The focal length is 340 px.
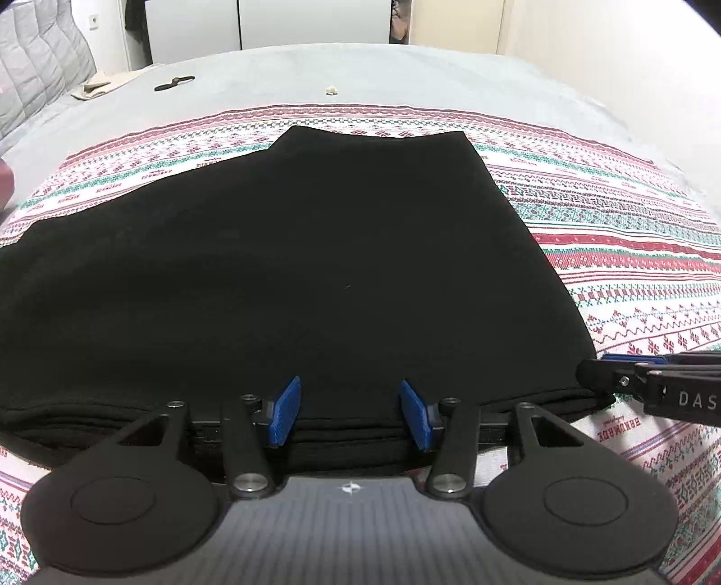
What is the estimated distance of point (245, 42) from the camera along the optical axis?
1.349m

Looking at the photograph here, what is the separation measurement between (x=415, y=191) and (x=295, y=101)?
0.325 metres

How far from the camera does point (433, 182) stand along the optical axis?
0.746ft

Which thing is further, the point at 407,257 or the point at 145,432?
the point at 407,257

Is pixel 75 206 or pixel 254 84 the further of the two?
pixel 254 84

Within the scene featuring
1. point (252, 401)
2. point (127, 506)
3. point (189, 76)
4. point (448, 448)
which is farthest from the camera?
point (189, 76)

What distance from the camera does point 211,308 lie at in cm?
15.3

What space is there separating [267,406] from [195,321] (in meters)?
0.073

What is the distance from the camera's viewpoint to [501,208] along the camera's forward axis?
8.56 inches

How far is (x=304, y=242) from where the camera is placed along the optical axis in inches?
7.22

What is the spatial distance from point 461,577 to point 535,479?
30mm

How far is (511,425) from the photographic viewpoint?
84mm

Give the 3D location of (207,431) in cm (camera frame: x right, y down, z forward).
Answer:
(-4.1, 3.7, 8.5)

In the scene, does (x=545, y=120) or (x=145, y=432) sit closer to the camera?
(x=145, y=432)

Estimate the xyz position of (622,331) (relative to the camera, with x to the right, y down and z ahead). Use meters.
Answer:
(0.185, 0.019, 0.172)

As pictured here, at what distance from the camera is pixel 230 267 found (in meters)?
0.169

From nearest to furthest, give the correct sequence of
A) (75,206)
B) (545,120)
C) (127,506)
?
(127,506) < (75,206) < (545,120)

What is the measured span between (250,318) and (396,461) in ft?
0.297

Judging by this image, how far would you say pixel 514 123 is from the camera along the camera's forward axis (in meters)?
0.408

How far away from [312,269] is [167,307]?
78 millimetres

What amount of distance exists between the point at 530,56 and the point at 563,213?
2306 mm

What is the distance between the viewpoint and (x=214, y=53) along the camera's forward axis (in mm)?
1367

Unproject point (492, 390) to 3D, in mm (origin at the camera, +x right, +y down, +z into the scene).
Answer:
(61, 37, 131)
